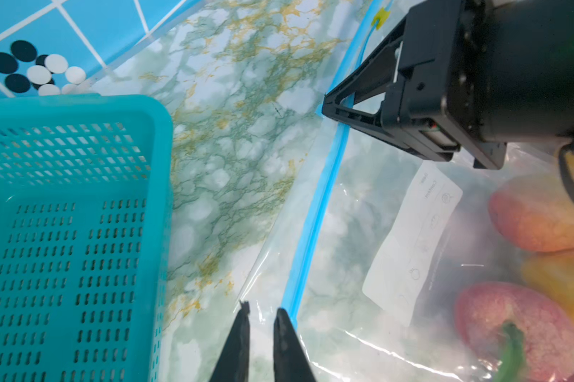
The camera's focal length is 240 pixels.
Query: Determine the left-right offset of the teal basket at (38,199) from the fingertips. (Unit: centimeters) Roughly is fine. Say it as you would aloud.
Result: twenty-six centimetres to the left
Query: Estimate how much forward motion is left before the fingertips come level with the teal basket. (Unit: centimeters) Roughly is fine. Say it as you would aloud.
Result: eighteen centimetres
